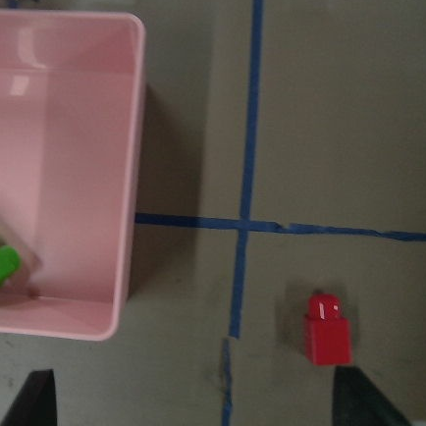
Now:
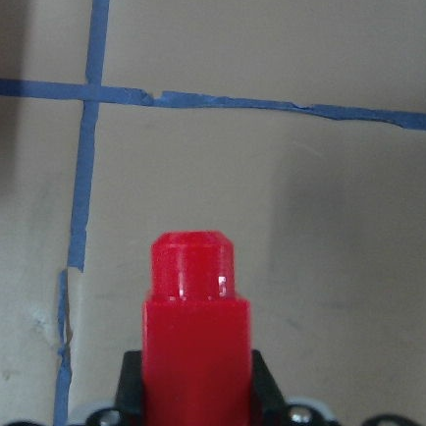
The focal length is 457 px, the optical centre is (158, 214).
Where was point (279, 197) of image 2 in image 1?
[367, 292]
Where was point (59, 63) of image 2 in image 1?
[221, 205]
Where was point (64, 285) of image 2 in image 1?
[227, 348]
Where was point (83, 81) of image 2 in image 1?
[238, 218]
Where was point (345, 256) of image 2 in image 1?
[411, 330]
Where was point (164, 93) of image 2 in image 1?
[291, 224]
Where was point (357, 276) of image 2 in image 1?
[419, 343]
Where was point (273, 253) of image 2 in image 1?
[363, 328]
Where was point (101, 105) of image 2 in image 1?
[249, 232]
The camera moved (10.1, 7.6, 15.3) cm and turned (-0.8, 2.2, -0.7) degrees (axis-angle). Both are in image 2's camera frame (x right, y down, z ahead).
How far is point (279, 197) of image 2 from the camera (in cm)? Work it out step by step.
In image 1: (367, 292)
Lens distortion: small
Corrected for the turn = (367, 292) rotated by (0.8, -2.2, 0.7) degrees = (345, 287)
Shift in y = 287 − 197 = 90 px
Pixels from centre = 287 − 214 = 73 px
Depth = (focal length × move down − pixels from centre × move ahead) ÷ shift = (457 × 7.6 − 73 × 15.3) ÷ 90 = (3473.2 − 1116.9) ÷ 90 = 2356.3 ÷ 90 = 26.2 cm
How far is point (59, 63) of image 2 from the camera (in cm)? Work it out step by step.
In image 1: (221, 205)
Lens distortion: small
Corrected for the turn = (221, 205) rotated by (0.8, -2.2, 0.7) degrees = (203, 199)
Shift in x = 203 − 59 = 144 px
Pixels from centre = 203 − 158 = 45 px
Depth = (focal length × move right − pixels from centre × move ahead) ÷ shift = (457 × 10.1 − 45 × 15.3) ÷ 144 = (4615.7 − 688.5) ÷ 144 = 3927.2 ÷ 144 = 27.3 cm
